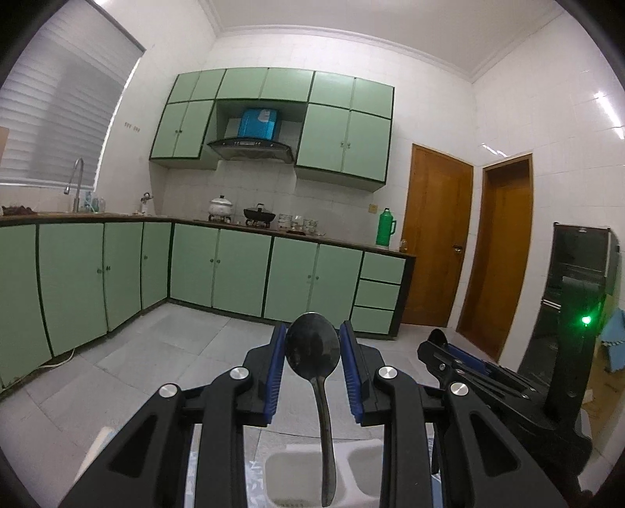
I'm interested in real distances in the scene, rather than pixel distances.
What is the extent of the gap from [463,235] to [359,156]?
1611 millimetres

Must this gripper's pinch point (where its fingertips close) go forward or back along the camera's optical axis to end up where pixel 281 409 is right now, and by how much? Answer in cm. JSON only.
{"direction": "forward", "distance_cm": 86.4}

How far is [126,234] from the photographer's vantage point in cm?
123.0

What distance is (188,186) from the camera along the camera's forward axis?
2321 millimetres

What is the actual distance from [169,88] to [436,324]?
4.131m

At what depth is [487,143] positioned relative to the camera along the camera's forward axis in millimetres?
2090

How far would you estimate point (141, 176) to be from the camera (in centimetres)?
182.5

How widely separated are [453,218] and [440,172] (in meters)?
0.550

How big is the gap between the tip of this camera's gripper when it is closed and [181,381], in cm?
124.1

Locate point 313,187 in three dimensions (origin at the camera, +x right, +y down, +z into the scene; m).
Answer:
(0.010, -0.791, 2.349)

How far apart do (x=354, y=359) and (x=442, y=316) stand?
2.993 meters

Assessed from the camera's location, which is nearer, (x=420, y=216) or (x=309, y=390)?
(x=309, y=390)

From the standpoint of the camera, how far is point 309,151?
186.4 centimetres

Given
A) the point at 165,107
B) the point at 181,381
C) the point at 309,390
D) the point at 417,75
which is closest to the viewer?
the point at 181,381

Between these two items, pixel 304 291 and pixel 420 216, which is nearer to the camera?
pixel 304 291

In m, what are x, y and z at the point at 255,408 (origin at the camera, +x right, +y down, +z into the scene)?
(-0.018, 0.045, 0.064)

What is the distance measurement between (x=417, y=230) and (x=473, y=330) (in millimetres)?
1352

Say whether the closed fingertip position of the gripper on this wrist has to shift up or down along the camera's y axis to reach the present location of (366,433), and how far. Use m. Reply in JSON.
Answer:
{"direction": "down", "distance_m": 0.744}

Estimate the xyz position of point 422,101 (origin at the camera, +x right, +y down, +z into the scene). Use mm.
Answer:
(1327, -1993, 2171)

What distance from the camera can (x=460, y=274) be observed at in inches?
98.46

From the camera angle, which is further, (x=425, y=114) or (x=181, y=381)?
(x=425, y=114)

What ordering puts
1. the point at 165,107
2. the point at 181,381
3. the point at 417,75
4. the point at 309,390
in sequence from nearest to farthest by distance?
the point at 181,381, the point at 309,390, the point at 165,107, the point at 417,75

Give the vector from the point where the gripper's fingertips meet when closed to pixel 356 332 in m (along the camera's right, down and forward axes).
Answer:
(0.377, 0.546, 1.868)

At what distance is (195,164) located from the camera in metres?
2.081

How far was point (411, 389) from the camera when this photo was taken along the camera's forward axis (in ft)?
0.218

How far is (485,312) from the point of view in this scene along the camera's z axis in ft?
6.950

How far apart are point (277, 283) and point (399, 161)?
5.898ft
